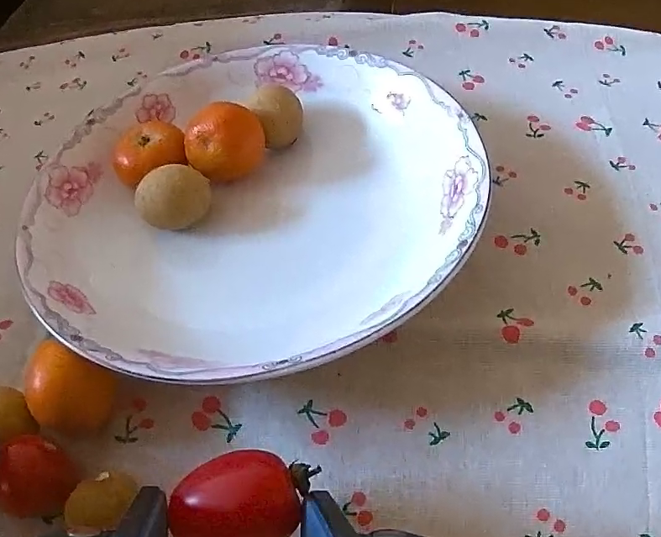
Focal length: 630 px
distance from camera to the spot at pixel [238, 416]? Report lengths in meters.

I'd estimate 0.204 meters.

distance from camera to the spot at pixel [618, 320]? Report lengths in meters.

I'd estimate 0.215 meters.

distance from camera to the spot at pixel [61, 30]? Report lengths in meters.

I'd estimate 0.409 meters.

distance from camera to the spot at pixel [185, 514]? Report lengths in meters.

I'd estimate 0.128 meters.

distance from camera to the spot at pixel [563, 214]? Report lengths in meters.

I'd estimate 0.250 meters.

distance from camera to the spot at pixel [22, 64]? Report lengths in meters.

I'd estimate 0.383 meters.

